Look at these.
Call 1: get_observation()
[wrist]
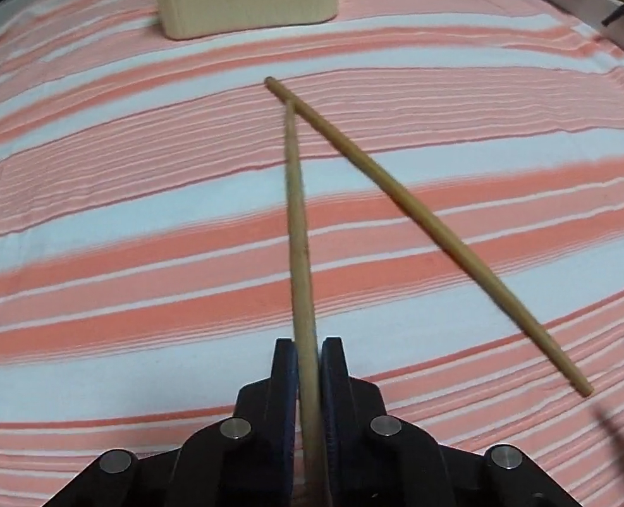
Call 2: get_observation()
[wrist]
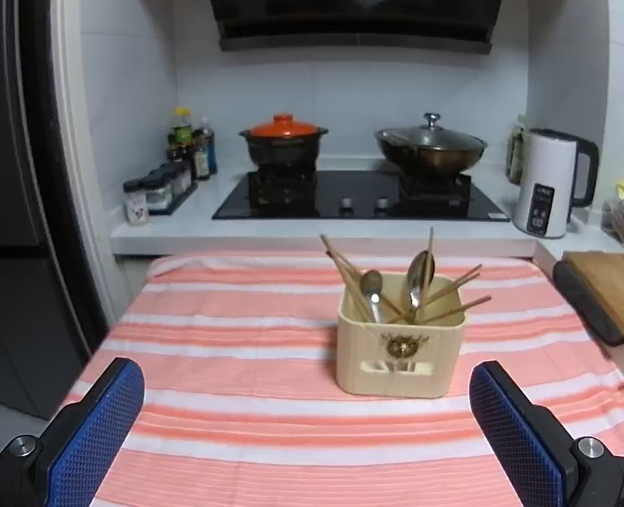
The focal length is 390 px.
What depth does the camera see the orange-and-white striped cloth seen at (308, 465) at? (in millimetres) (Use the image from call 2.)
403
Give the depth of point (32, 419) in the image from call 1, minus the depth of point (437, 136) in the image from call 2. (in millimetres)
-896
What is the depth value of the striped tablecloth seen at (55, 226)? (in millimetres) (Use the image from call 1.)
168
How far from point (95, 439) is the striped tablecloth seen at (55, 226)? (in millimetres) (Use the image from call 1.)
113
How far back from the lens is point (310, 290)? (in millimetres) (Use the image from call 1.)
141
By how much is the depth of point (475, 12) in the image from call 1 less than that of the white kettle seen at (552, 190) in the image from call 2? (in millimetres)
441
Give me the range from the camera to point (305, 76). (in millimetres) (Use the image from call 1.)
233
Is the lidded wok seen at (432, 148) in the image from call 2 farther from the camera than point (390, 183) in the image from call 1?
yes
